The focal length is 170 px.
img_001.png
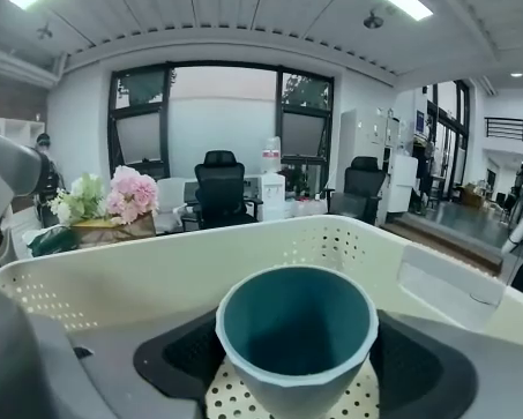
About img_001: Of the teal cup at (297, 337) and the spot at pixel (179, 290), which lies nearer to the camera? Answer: the teal cup at (297, 337)
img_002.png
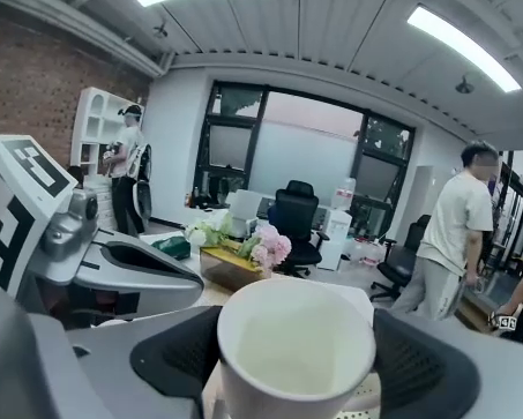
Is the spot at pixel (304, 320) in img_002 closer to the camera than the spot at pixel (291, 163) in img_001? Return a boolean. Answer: true
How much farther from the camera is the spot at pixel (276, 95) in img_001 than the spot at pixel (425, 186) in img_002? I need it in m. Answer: 0.76 meters
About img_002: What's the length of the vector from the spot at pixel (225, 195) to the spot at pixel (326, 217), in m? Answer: 1.79 meters
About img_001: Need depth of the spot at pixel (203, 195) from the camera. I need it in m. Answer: 1.82 meters
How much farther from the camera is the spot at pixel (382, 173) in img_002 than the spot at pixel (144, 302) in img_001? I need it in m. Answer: 2.38 meters
